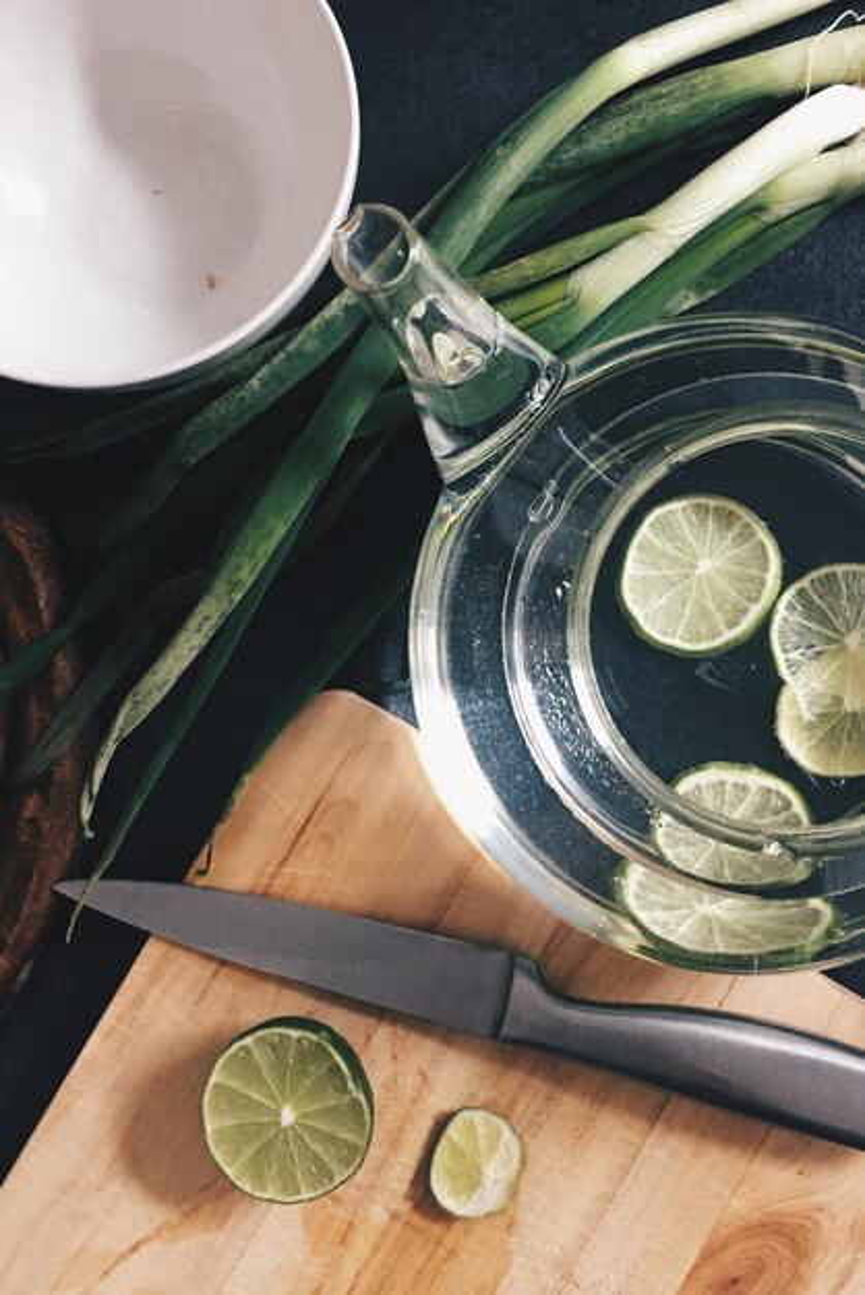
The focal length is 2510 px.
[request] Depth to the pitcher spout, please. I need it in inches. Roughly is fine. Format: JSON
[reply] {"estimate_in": 25}
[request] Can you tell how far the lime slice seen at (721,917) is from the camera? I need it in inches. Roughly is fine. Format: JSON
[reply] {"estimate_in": 27}
